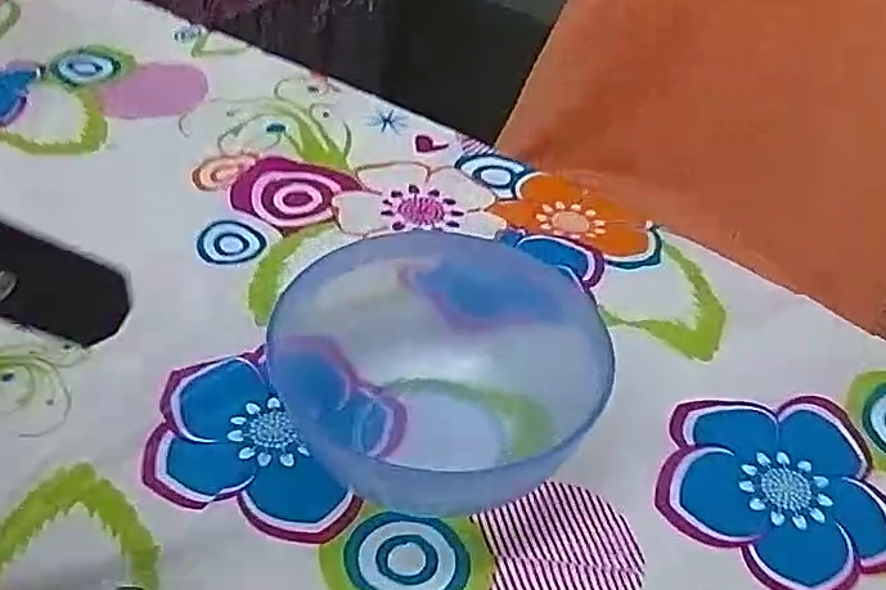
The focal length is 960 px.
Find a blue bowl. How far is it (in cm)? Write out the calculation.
Pixel: (441, 369)
Edges: (301, 435), (586, 293)
Size in pixels = √((586 - 301)² + (435 - 293)²) = 318 px
True size ≈ 10.1 cm
Depth = focal length × true size / size in pixels = 960 × 10.1 / 318 = 30.5 cm
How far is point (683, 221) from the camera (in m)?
0.813
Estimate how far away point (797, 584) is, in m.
0.282
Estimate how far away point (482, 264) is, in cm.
31.4
